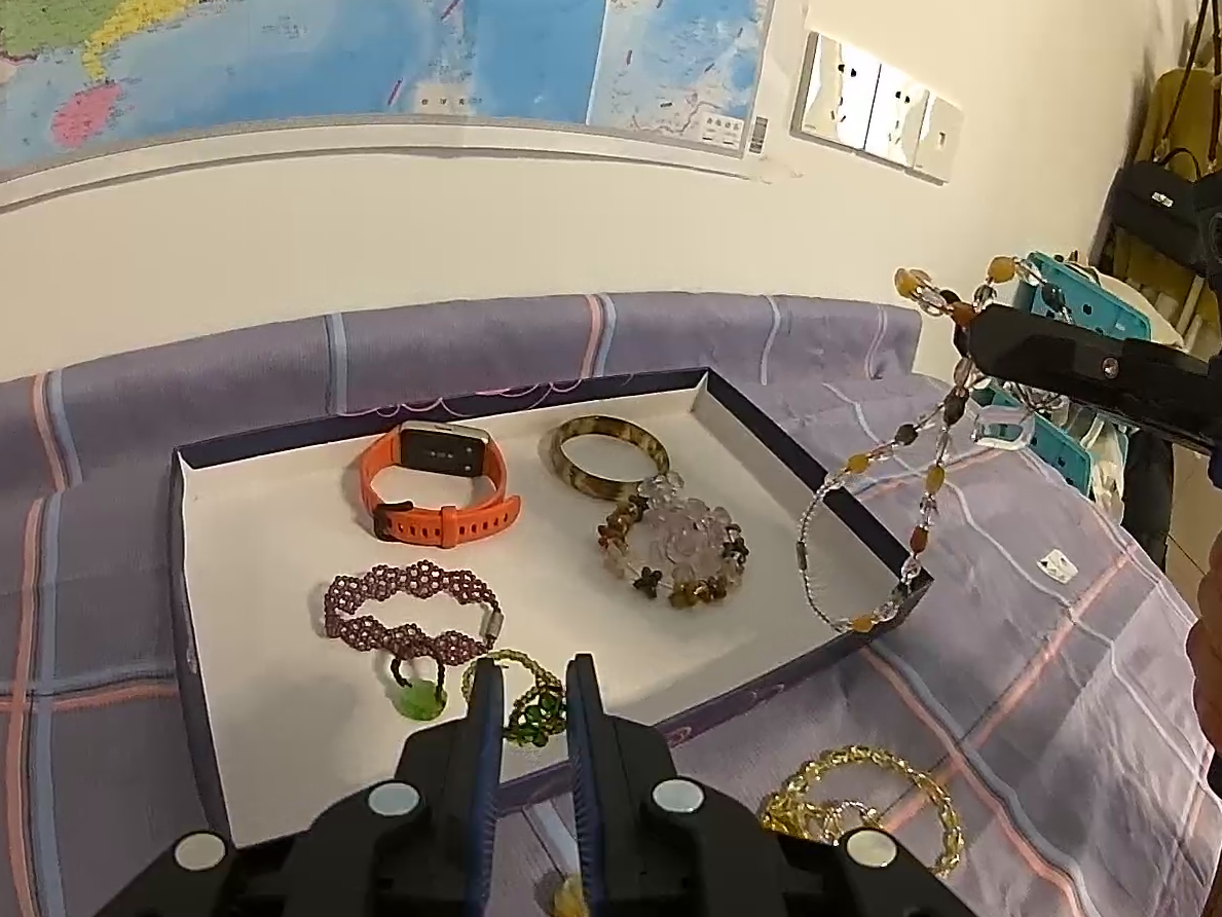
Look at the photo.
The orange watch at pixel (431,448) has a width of 7 centimetres.
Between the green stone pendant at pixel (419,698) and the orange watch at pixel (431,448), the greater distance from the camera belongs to the orange watch.
